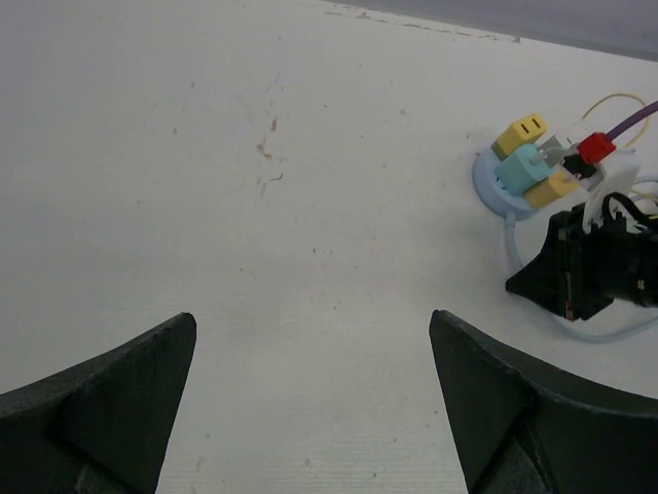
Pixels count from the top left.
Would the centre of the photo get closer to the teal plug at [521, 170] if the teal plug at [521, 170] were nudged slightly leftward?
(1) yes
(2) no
(1) yes
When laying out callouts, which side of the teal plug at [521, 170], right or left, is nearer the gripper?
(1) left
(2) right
(1) left
